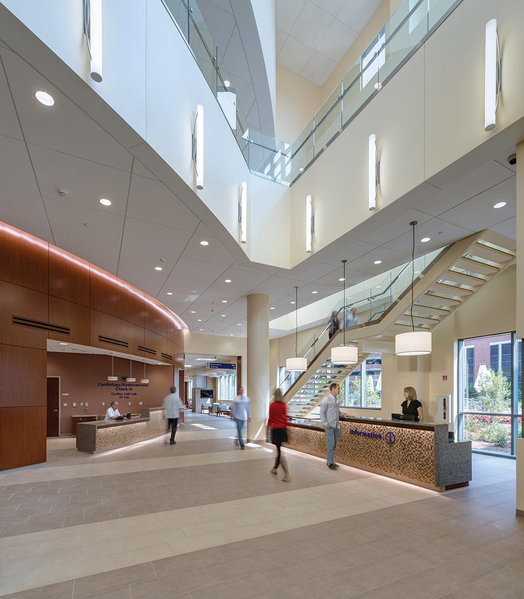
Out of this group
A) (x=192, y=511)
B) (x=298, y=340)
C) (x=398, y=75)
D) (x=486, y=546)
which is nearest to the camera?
(x=486, y=546)

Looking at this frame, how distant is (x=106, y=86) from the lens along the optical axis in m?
4.10

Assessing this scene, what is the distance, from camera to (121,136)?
4.68 meters

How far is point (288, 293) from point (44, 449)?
8132 millimetres

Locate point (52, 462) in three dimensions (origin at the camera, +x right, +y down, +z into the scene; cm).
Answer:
(-503, 392, 887)

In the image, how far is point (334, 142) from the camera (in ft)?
28.5

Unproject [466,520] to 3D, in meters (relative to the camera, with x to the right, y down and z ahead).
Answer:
(2.71, 2.94, 4.90)

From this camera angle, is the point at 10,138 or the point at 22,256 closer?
the point at 10,138

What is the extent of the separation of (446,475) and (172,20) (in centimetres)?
866

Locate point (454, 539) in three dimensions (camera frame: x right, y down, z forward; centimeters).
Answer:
(223, 278, 428)

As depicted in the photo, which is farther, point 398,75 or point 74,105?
point 398,75

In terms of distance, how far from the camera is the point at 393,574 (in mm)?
3508

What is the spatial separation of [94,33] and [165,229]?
388 cm

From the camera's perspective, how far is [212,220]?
7113mm

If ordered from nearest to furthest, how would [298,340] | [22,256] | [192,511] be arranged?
[192,511] → [22,256] → [298,340]

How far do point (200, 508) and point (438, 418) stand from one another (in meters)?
8.51

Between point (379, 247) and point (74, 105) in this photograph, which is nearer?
point (74, 105)

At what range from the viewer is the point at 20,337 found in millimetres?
8008

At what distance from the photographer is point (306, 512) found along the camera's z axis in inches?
204

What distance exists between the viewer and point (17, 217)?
6.88 m

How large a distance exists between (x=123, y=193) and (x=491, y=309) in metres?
10.2

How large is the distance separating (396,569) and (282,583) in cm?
115

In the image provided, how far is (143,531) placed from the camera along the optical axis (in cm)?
454
